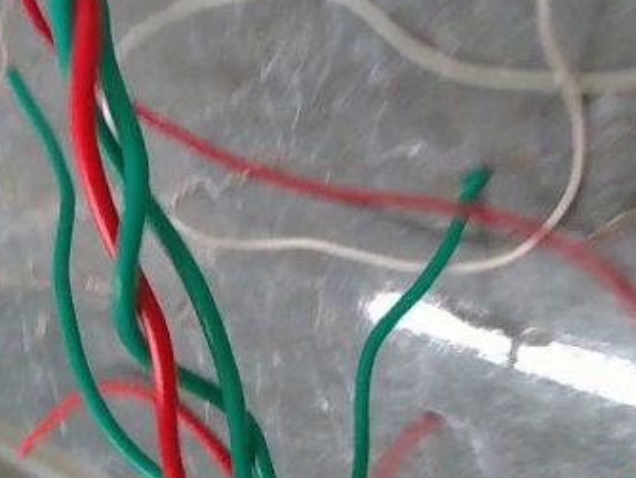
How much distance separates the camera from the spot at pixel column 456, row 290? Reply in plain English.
Measured from the camera, the spot at pixel column 456, row 290 is 6.3 in away.

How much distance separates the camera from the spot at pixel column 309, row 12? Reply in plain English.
Measured from the camera, the spot at pixel column 309, row 12 is 6.7 in away.

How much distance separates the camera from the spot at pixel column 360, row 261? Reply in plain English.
Measured from the camera, the spot at pixel column 360, row 261 is 6.9 in away.

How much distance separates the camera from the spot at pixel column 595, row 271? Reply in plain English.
Measured from the camera, the spot at pixel column 595, row 271 is 5.5 in away.

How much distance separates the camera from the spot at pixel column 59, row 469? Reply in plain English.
Measured from the camera, the spot at pixel column 59, row 469 is 10.8 in away.

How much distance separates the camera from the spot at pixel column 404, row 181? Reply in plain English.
Measured from the camera, the spot at pixel column 404, row 181 is 6.4 in away.

